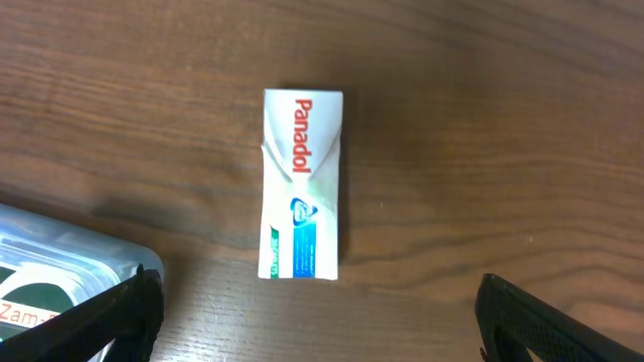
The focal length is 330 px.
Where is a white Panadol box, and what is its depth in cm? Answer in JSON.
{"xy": [301, 186], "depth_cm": 20.1}
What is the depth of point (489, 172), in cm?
24.0
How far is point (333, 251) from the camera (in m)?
0.201
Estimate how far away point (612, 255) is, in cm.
24.1
